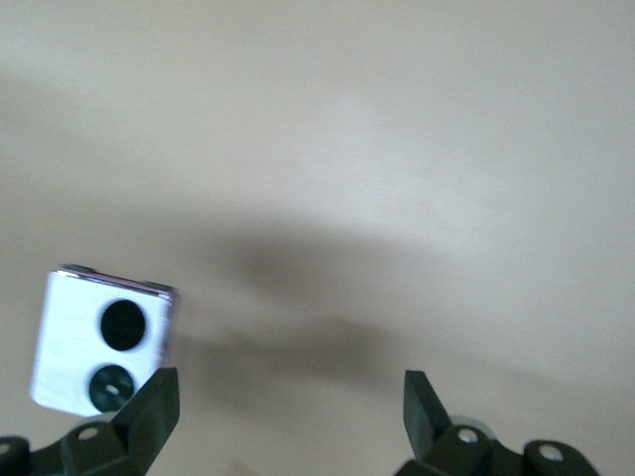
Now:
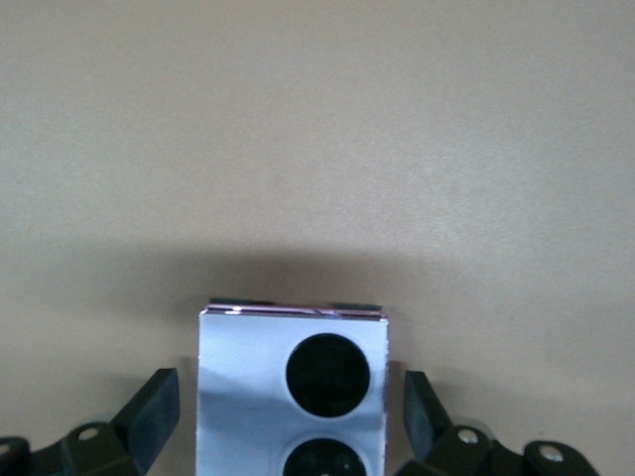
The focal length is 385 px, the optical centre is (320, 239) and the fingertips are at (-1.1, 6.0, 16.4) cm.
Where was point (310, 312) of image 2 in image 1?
[123, 284]
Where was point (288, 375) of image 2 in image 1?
[99, 322]
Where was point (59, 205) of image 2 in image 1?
out of view
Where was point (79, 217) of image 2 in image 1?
out of view
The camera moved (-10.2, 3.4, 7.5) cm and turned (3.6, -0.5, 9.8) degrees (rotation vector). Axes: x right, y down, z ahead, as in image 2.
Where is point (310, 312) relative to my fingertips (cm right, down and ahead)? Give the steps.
Same point in image 1: (123, 284)
Lens distortion: small
Corrected for the turn = (123, 284) rotated by (-3.6, 0.5, -9.8) degrees = (138, 341)
Parallax in x = 138 - 310 = -172 px
Pixels from centre = 138 - 320 = -182 px
Depth = (focal length * move right - pixels from centre * move ahead) / parallax = (385 * (-10.2) - (-182) * 7.5) / (-172) = (-3927 - (-1365)) / (-172) = -2562 / (-172) = 14.9 cm
Right of the camera = (x - centre x) * depth / focal length = (310 - 320) * 14.9 / 385 = -0.4 cm
Down from the camera = (y - centre y) * depth / focal length = (312 - 239) * 14.9 / 385 = 2.8 cm
From the fingertips = (right, down, depth) - fingertips = (-0.4, 2.8, 14.9) - (-1.1, 6.0, 16.4) = (0.7, -3.2, -1.5) cm
Between the fingers? no
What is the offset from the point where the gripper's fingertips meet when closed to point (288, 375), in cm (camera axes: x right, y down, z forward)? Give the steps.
Same point in image 1: (99, 322)
Lens distortion: small
Corrected for the turn = (99, 322) rotated by (-3.6, 0.5, -9.8) degrees = (119, 384)
Parallax in x = 119 - 288 = -169 px
Pixels from centre = 119 - 320 = -201 px
Depth = (focal length * move right - pixels from centre * move ahead) / parallax = (385 * (-10.2) - (-201) * 7.5) / (-169) = (-3927 - (-1507.5)) / (-169) = -2419.5 / (-169) = 14.3 cm
Right of the camera = (x - centre x) * depth / focal length = (288 - 320) * 14.3 / 385 = -1.2 cm
Down from the camera = (y - centre y) * depth / focal length = (375 - 239) * 14.3 / 385 = 5.1 cm
From the fingertips = (right, down, depth) - fingertips = (-1.2, 5.1, 14.3) - (-1.1, 6.0, 16.4) = (-0.1, -0.9, -2.1) cm
Between the fingers? maybe
